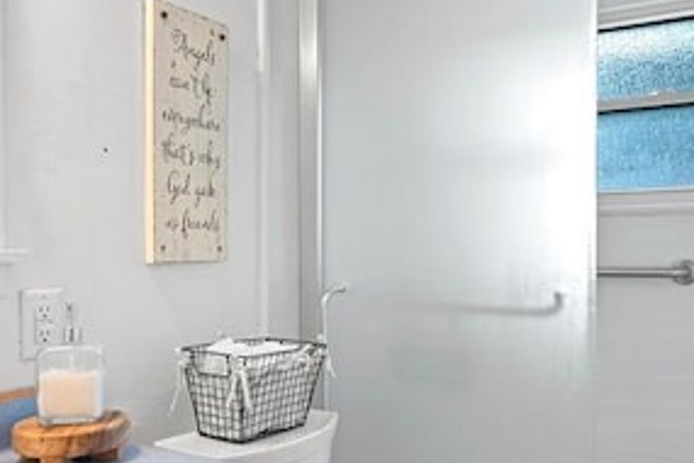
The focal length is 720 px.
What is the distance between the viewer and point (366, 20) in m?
2.03

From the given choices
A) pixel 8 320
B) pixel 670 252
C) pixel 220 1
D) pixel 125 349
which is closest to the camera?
pixel 8 320

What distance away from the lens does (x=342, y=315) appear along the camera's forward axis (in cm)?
205

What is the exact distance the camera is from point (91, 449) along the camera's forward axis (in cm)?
116

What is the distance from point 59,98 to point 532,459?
52.2 inches

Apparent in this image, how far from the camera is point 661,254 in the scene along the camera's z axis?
2.38m

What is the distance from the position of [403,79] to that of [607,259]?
106 cm

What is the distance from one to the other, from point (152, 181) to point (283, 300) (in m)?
0.59

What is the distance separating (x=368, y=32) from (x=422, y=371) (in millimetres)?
941

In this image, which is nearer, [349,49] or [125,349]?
[125,349]

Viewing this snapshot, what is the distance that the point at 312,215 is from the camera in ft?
6.88

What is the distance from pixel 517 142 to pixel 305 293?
746 mm

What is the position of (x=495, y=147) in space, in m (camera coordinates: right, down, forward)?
(0.37, -0.21, 1.79)

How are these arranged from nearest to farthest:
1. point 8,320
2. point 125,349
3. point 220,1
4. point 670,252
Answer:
point 8,320
point 125,349
point 220,1
point 670,252

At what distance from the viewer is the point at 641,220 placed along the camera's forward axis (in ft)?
7.97

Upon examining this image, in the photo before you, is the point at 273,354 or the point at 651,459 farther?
the point at 651,459

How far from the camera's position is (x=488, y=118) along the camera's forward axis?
1.81 m

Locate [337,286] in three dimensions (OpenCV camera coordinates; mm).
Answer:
(-23, 158, 2064)

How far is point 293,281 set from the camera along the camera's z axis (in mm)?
2107

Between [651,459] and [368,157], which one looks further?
[651,459]

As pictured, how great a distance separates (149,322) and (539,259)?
918 millimetres

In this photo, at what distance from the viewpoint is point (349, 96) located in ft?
6.76

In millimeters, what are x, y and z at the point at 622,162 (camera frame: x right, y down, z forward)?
(970, -242, 2502)
